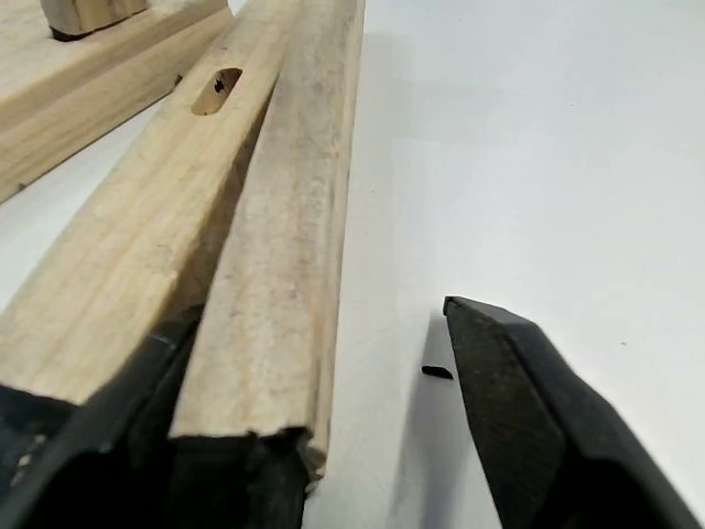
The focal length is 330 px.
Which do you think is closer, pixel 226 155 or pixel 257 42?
pixel 226 155

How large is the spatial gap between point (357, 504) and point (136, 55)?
7.18 inches

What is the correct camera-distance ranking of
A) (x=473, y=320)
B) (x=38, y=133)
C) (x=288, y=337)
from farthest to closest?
(x=38, y=133), (x=473, y=320), (x=288, y=337)

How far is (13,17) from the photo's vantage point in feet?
0.48

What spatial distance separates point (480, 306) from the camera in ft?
0.28

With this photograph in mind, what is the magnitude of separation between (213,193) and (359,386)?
0.204 ft

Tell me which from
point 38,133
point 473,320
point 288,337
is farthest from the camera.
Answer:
point 38,133

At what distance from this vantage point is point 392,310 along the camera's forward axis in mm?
98

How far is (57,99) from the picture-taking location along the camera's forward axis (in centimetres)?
11.6

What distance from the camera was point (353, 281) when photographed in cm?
10.2

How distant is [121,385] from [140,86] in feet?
0.47

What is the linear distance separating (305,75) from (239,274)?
0.07 m

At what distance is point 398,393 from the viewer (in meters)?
0.09

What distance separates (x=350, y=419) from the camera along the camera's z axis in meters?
0.08

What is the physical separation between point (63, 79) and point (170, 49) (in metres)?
0.05

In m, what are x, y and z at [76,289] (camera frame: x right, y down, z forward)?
(-0.058, 0.001, 0.071)

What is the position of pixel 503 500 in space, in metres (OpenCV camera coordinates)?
(0.031, 0.044, 0.067)

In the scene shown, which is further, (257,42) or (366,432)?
(257,42)

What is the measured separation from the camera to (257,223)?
0.07 meters

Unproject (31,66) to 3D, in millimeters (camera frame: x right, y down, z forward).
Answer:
(-117, -79, 118)

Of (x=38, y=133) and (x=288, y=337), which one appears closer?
(x=288, y=337)

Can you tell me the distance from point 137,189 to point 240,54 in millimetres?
73

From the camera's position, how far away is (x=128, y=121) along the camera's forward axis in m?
0.14
